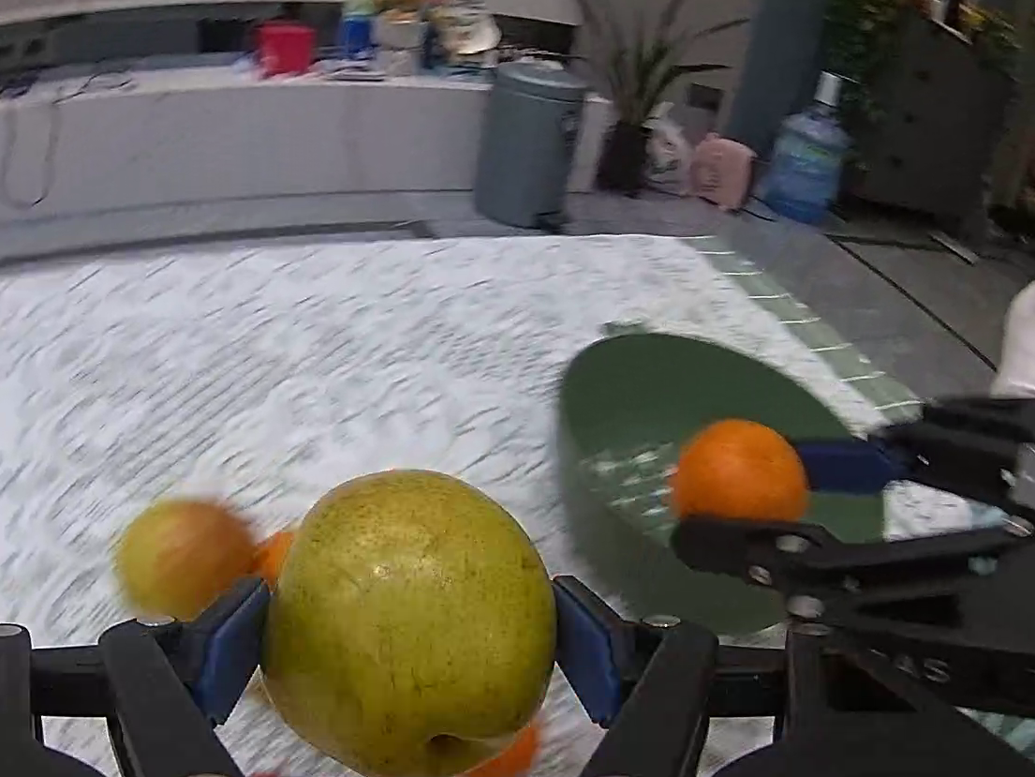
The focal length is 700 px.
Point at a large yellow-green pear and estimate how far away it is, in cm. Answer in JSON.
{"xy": [410, 623], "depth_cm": 11.5}
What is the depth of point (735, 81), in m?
2.186
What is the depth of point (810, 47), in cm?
212.7
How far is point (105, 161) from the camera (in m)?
1.504
